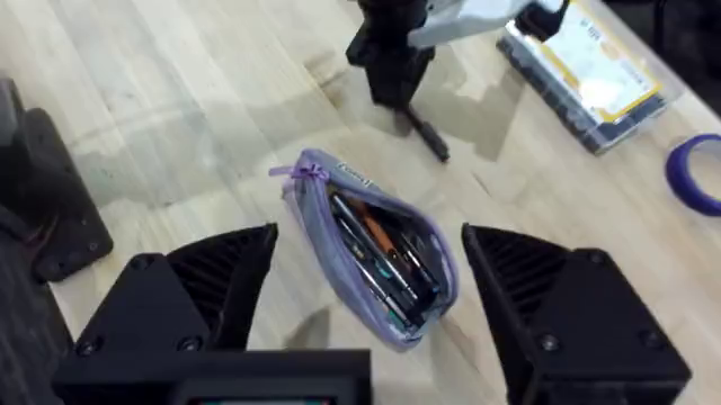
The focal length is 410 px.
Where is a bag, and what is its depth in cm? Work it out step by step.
Pixel: (377, 253)
Endpoints: (312, 148), (429, 323)
Size in pixels = sqrt((429 - 312)^2 + (323 - 148)^2) = 211 px
True size ≈ 20.9 cm
Depth = focal length * true size / size in pixels = 410 * 20.9 / 211 = 40.6 cm
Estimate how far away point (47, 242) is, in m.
0.43
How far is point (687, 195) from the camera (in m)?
0.48
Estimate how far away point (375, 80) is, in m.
0.41
